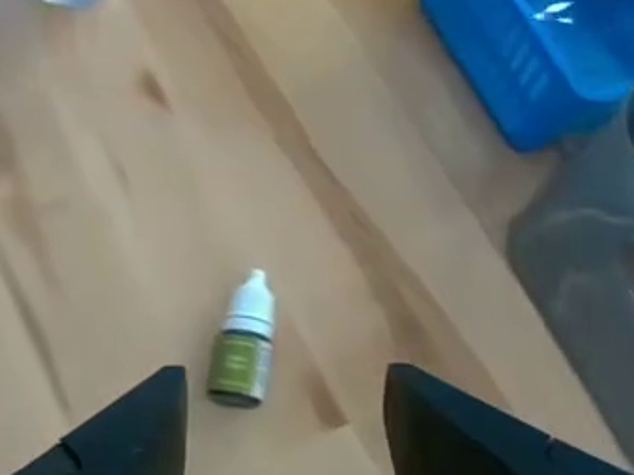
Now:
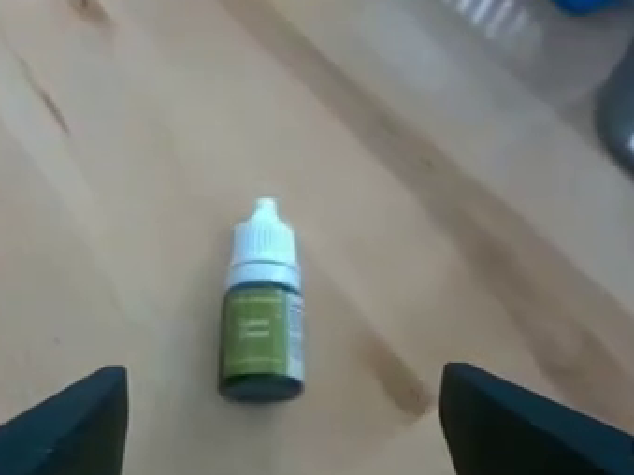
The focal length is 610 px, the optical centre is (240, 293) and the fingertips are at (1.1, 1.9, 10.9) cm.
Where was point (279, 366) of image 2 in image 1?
[247, 389]
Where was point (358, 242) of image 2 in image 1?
[317, 304]
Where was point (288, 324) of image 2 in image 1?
[259, 362]
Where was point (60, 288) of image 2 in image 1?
[114, 310]
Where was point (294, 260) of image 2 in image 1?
[271, 318]
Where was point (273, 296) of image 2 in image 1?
[252, 342]
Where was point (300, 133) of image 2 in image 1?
[291, 218]
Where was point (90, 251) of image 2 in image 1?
[135, 286]
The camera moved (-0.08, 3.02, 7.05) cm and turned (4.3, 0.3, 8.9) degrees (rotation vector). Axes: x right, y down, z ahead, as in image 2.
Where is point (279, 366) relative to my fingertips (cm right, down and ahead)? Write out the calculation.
In image 1: (247, 389)
Lens distortion: small
Corrected for the turn = (247, 389) rotated by (-4.3, -0.3, -8.9) degrees = (262, 434)
Shift in y = 434 - 366 = 68 px
Pixels from centre = 434 - 293 = 141 px
Depth = (focal length · move down - pixels from centre · move ahead) / shift = (610 · 3.02 - 141 · 7.05) / 68 = (1842.2 - 994.05) / 68 = 848.15 / 68 = 12.5 cm
Right of the camera = (x - centre x) · depth / focal length = (279 - 240) · 12.5 / 610 = 0.8 cm
Down from the camera = (y - centre y) · depth / focal length = (366 - 293) · 12.5 / 610 = 1.5 cm
Offset = (right, down, depth) - fingertips = (0.8, 1.5, 12.5) - (1.1, 1.9, 10.9) = (-0.3, -0.4, 1.6) cm
If I closed now, would that point be between the fingertips? no
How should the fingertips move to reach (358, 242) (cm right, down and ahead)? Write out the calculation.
In image 1: (317, 304)
Lens distortion: small
Corrected for the turn = (317, 304) rotated by (-4.3, -0.3, -8.9) degrees = (318, 338)
Shift in y = 338 - 242 = 96 px
Pixels from centre = 338 - 293 = 45 px
Depth = (focal length · move down - pixels from centre · move ahead) / shift = (610 · 3.02 - 45 · 7.05) / 96 = (1842.2 - 317.25) / 96 = 1524.95 / 96 = 15.9 cm
Right of the camera = (x - centre x) · depth / focal length = (358 - 240) · 15.9 / 610 = 3.1 cm
Down from the camera = (y - centre y) · depth / focal length = (242 - 293) · 15.9 / 610 = -1.3 cm
Offset = (right, down, depth) - fingertips = (3.1, -1.3, 15.9) - (1.1, 1.9, 10.9) = (2.0, -3.2, 5.0) cm
If I closed now, would that point be between the fingertips? no
